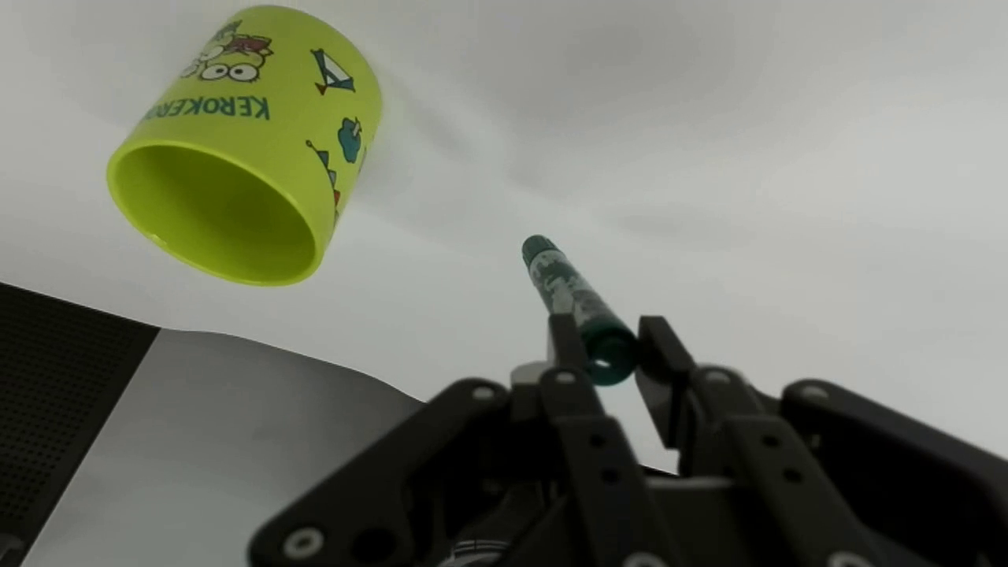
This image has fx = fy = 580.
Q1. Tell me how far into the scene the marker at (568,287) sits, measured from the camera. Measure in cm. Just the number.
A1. 20.0

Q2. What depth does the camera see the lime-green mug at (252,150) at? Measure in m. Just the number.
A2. 0.211

